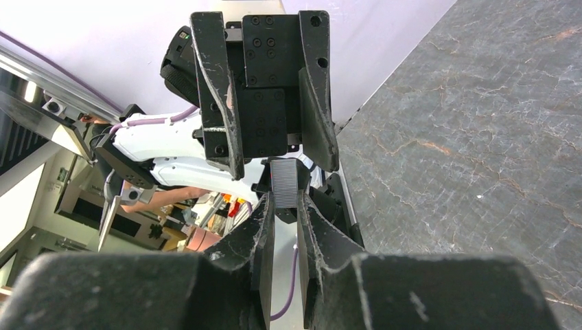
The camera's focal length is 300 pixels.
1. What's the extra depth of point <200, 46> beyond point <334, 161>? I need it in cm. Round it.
4cm
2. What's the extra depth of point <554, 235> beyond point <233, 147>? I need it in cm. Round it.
9cm
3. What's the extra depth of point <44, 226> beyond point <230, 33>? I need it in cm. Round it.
349cm
